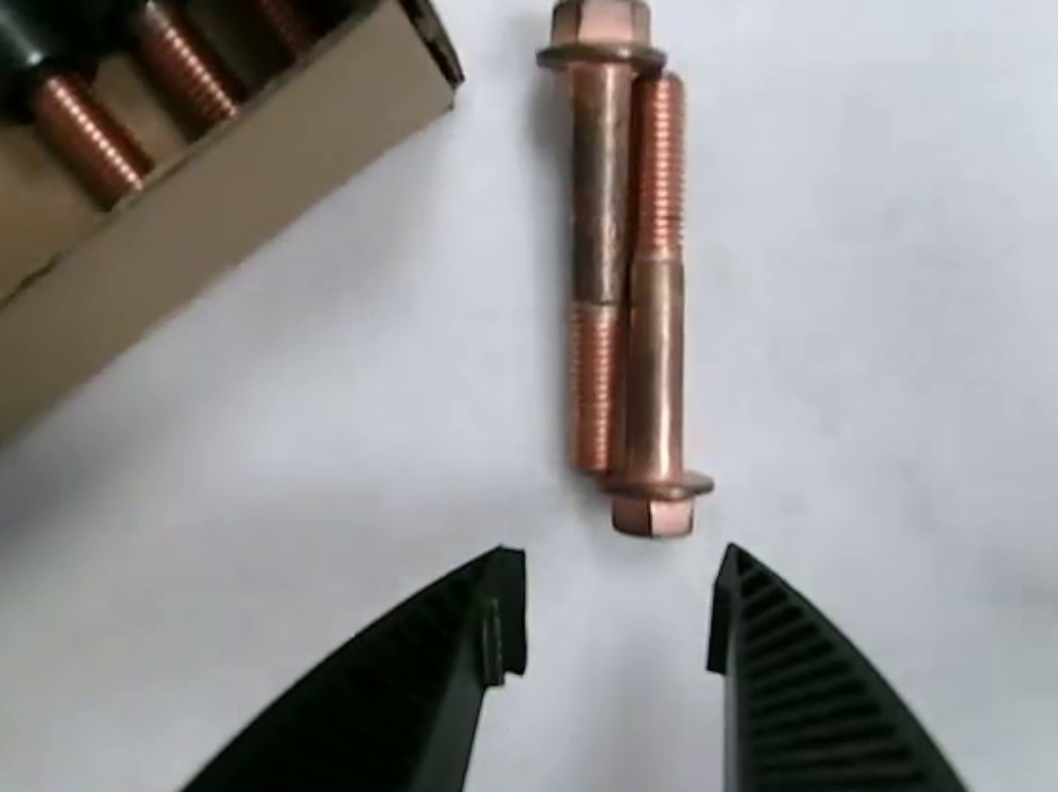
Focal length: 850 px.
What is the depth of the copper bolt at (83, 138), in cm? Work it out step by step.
True size ≈ 1.0 cm
Edges: (62, 157), (112, 116)
Size in pixels = √((112 - 62)² + (157 - 116)²) = 65 px
Depth = focal length · true size / size in pixels = 850 · 1.0 / 65 = 13.1 cm
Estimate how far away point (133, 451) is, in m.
0.156
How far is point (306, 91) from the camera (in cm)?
10.3
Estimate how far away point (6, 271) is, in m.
0.148
